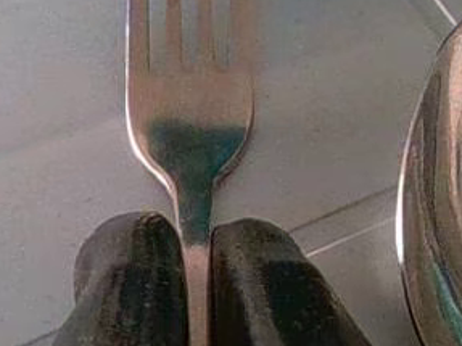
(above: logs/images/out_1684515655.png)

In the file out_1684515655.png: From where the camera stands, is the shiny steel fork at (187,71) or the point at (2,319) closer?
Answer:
the point at (2,319)
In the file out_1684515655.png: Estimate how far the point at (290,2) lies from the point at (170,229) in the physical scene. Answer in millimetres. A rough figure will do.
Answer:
about 63 mm
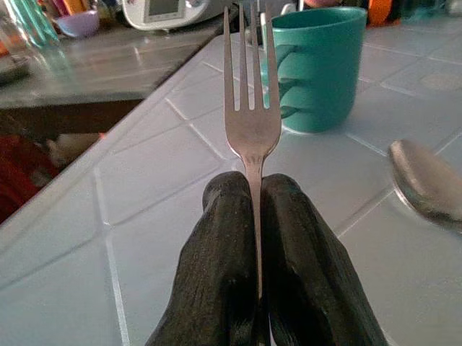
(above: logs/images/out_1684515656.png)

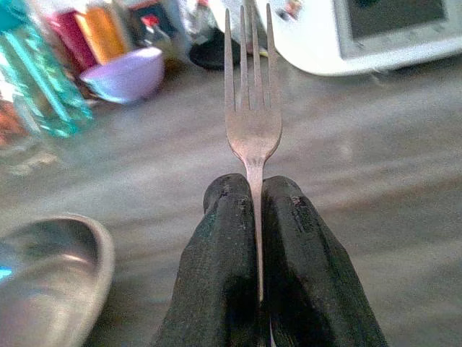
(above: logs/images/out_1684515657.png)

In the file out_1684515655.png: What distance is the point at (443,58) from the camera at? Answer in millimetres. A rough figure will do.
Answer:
about 123 mm
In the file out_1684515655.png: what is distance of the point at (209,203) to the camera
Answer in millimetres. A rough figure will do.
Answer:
about 116 mm
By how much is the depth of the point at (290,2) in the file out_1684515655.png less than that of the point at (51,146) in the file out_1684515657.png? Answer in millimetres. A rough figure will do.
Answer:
282 mm
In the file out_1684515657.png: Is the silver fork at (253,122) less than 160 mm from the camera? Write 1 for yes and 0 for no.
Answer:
1
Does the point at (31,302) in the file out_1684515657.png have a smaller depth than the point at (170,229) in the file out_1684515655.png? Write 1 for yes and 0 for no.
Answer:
0
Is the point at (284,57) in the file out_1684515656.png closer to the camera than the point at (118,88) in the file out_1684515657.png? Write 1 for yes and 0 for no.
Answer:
1
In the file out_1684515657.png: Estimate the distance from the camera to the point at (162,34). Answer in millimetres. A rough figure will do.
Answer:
about 542 mm
